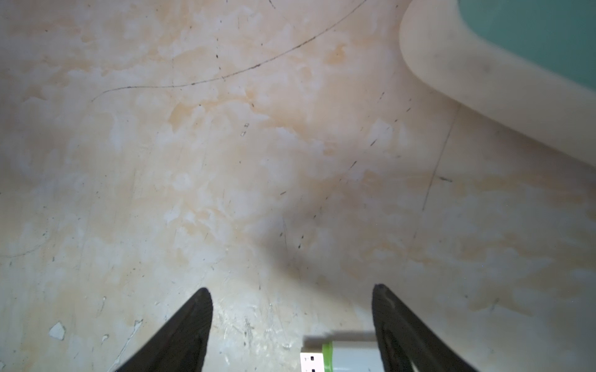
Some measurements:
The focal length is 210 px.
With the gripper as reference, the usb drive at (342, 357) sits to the right.
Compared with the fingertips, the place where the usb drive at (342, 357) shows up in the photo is lower.
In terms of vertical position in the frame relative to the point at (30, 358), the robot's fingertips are further up.
